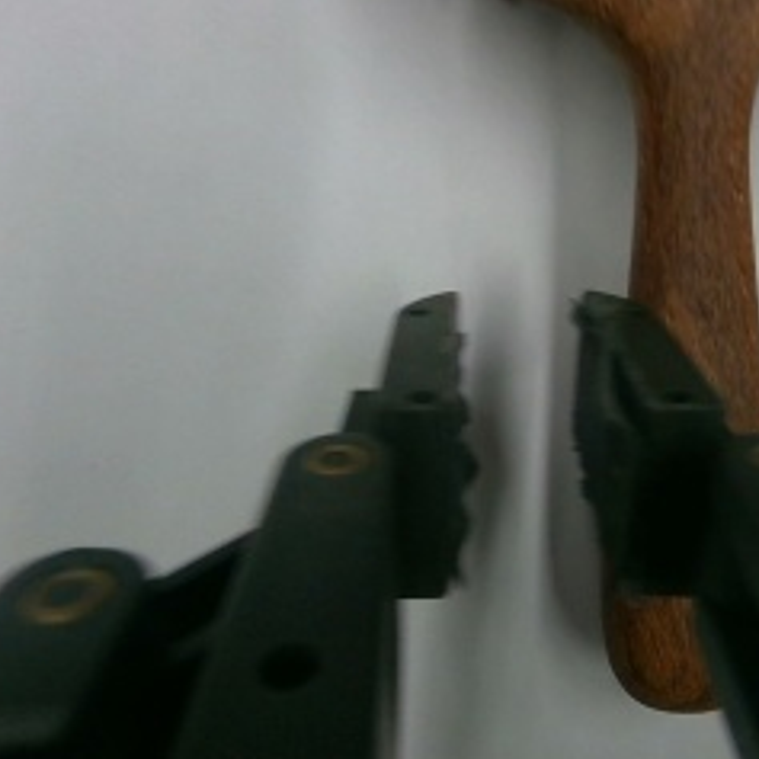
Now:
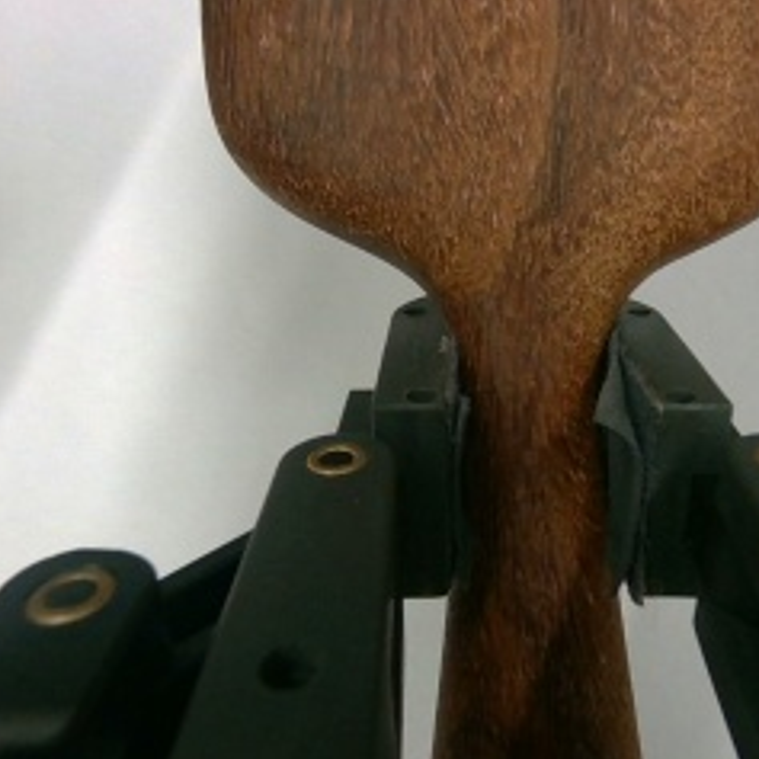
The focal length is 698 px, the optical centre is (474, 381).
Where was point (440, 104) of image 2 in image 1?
out of view
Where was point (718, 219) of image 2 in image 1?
moved
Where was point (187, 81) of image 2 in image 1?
out of view
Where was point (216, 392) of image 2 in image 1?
[185, 244]
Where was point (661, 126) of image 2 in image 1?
out of view
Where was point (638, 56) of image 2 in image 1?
out of view
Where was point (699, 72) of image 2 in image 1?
out of view
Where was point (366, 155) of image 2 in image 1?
out of view
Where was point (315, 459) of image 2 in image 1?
on the gripper
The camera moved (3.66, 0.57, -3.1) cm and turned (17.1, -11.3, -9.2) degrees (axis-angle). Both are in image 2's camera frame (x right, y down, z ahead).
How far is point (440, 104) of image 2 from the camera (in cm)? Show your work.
In image 1: out of view, so can't triangulate
Depth: about 7.7 cm
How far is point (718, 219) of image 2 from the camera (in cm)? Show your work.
In image 1: it moved, so can't triangulate
Depth: about 8.1 cm
